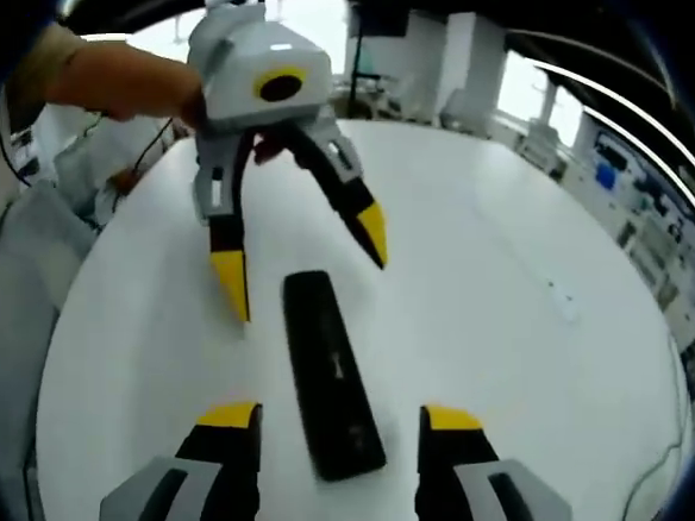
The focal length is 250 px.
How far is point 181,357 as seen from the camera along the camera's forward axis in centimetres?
14.8

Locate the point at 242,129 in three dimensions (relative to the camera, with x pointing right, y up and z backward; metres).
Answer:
(-0.067, 0.088, -0.140)

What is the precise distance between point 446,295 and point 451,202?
0.188 m

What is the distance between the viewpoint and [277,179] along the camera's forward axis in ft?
1.150

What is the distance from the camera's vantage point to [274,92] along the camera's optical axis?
110mm

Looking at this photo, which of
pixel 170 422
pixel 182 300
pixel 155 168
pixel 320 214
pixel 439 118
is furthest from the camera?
pixel 439 118

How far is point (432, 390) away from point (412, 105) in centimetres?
256.3

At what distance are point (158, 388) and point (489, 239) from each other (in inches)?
14.96

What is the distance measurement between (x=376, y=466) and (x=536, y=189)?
0.691m

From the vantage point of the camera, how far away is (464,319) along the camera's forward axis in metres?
0.197

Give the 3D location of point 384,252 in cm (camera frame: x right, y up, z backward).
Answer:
(2.7, 0.6, -18.2)

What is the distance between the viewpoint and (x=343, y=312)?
19.3 centimetres

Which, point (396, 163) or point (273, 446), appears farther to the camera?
point (396, 163)

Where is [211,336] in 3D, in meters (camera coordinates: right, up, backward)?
(-0.103, -0.056, -0.165)

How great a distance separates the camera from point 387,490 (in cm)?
10.0

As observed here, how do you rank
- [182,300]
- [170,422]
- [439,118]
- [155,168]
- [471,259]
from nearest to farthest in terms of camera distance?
[170,422] < [182,300] < [471,259] < [155,168] < [439,118]

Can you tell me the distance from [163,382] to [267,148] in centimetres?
19.6

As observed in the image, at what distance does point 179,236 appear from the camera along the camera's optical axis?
0.807ft

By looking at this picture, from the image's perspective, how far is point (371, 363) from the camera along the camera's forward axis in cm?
16.4

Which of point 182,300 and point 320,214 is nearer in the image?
point 182,300

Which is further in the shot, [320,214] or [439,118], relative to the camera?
[439,118]

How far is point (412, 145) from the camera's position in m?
0.542

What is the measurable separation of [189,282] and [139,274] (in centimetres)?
7.3
